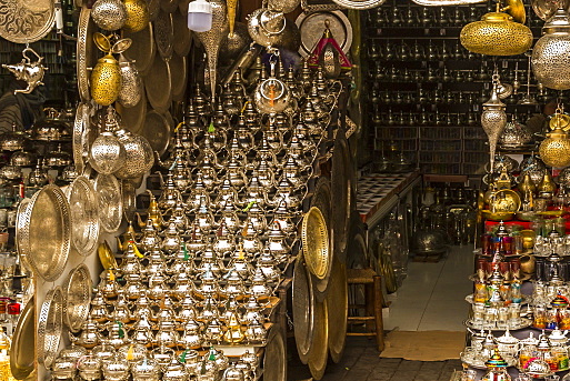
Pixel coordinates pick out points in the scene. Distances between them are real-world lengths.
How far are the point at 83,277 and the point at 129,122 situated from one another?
898 mm

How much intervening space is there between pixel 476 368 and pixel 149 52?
2270 millimetres

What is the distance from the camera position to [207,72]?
6907 mm

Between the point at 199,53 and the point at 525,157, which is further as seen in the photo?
the point at 525,157

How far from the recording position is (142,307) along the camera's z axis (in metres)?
5.56

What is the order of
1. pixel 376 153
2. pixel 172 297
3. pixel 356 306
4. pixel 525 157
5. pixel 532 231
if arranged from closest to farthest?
pixel 172 297
pixel 532 231
pixel 356 306
pixel 525 157
pixel 376 153

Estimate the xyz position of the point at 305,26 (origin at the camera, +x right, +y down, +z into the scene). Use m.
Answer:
(0.13, -1.05, 7.95)

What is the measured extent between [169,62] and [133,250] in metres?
1.31

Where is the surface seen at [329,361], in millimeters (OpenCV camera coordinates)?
(266, 1024, 7479)

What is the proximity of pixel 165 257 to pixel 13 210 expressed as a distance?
980 mm

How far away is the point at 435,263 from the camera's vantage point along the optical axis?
1111cm

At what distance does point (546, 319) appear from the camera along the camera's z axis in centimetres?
595

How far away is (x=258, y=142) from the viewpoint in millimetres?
6909

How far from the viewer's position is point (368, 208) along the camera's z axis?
8.65 m

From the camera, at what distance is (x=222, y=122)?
6.88 m

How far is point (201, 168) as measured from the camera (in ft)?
21.5

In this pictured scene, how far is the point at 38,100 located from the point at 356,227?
8.72ft

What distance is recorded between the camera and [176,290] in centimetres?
565

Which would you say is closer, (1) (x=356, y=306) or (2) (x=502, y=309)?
(2) (x=502, y=309)

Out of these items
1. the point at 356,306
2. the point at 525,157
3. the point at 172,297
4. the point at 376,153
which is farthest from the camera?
the point at 376,153

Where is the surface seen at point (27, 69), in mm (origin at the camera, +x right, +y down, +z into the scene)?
(-1205, -567, 5861)

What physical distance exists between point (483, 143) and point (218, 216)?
6391mm

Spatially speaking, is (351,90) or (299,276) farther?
(351,90)
